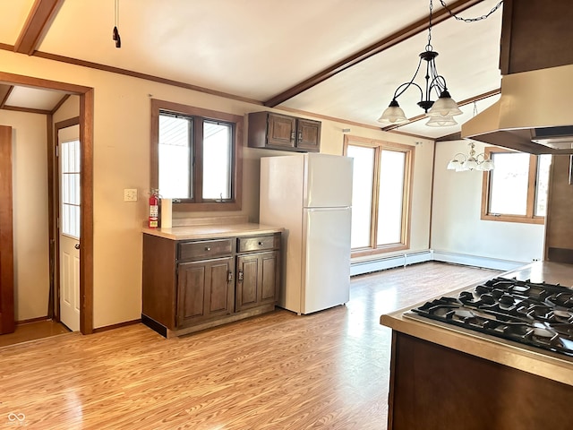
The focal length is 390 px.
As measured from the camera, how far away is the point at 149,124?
3.70 m

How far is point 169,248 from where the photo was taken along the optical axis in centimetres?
336

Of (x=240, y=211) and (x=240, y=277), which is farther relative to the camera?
(x=240, y=211)

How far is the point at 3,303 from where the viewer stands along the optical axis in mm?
4012

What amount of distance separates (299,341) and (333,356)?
37 cm

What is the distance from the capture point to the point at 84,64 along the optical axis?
3264mm

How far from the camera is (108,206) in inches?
137

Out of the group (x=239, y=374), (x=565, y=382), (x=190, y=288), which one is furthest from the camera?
(x=190, y=288)

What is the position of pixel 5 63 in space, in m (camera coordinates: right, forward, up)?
(-2.07, 2.92, 1.12)

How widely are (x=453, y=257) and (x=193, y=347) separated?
5.60m

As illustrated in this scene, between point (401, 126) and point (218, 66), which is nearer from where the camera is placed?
point (218, 66)

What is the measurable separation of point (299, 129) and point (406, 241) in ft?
11.4

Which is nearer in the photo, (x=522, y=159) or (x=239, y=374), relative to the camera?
(x=239, y=374)

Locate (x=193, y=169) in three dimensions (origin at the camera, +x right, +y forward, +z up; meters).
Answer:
(-0.96, 4.10, 0.47)

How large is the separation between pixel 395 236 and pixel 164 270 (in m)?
4.70

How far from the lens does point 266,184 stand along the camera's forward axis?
14.6 ft

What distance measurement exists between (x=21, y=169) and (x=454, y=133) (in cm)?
666

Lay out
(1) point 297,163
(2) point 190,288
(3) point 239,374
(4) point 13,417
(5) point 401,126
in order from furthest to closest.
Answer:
(5) point 401,126 → (1) point 297,163 → (2) point 190,288 → (3) point 239,374 → (4) point 13,417

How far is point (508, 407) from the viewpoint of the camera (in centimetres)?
123

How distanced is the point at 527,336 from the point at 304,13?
269cm

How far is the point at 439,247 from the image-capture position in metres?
7.55

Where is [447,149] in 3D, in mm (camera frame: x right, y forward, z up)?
(2982, 7328, 1221)

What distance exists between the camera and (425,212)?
7.46m
